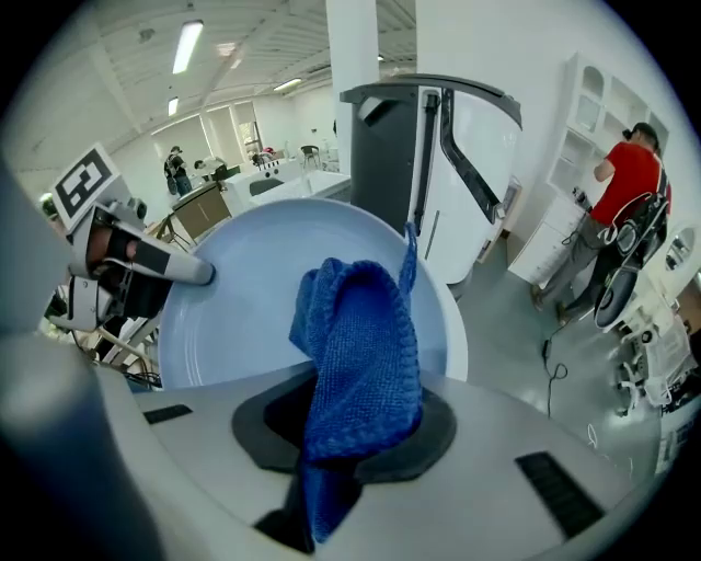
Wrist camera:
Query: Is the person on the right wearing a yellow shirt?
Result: No, it's red.
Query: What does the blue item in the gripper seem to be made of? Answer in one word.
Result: Fabric
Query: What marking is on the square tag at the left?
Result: A black-and-white square code pattern
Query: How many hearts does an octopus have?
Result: Three hearts
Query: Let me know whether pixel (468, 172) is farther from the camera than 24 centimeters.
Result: yes
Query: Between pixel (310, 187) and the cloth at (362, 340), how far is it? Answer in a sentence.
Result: I get 106.8 centimeters.
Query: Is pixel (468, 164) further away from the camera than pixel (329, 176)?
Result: no
